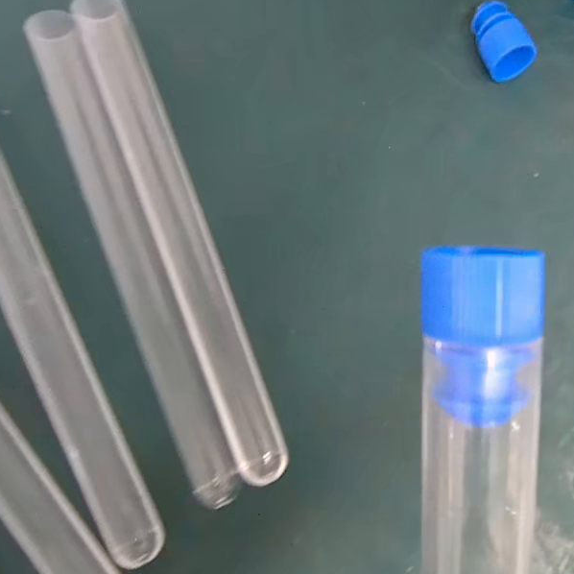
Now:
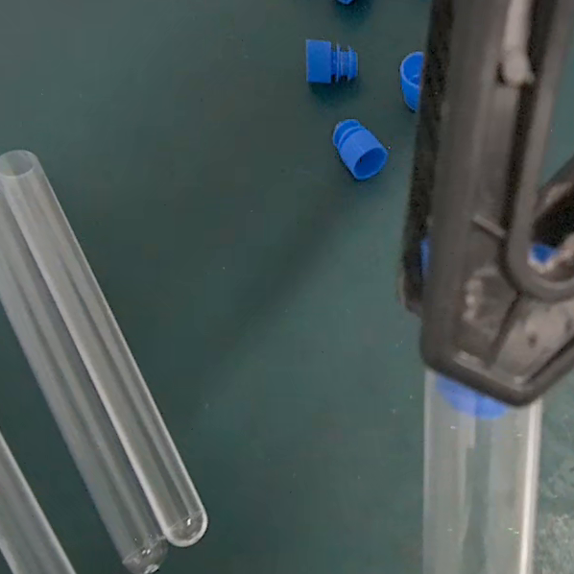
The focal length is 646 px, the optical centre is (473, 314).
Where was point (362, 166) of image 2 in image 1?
[504, 66]
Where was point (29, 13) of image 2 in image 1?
out of view
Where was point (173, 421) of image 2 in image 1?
[257, 343]
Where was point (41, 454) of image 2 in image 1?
[114, 356]
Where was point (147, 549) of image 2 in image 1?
[220, 480]
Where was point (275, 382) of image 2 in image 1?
[373, 316]
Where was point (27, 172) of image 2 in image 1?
[109, 17]
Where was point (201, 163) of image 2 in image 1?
[310, 33]
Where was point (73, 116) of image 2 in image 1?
out of view
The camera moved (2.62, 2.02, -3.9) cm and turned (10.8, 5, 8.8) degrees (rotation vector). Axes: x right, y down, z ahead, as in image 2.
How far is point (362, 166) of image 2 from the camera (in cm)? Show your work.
Same point in image 1: (504, 66)
Lens distortion: small, but non-square pixels can throw off triangulation
Depth ~ 25.0 cm
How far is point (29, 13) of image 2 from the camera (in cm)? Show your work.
Same point in image 1: out of view, so can't triangulate
Depth ~ 26.4 cm
